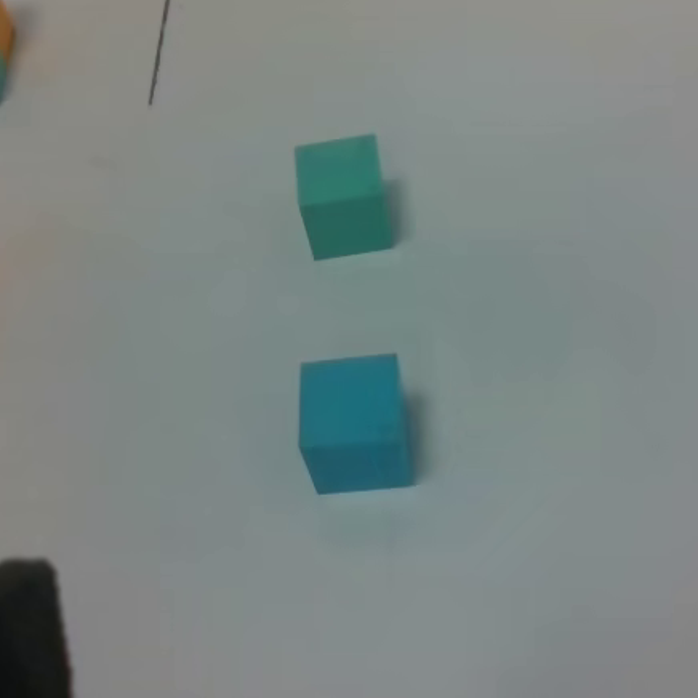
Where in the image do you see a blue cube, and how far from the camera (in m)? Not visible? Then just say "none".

(x=357, y=423), 0.37m

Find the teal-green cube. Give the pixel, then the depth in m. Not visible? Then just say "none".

(x=341, y=194), 0.46m

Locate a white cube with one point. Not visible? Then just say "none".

none

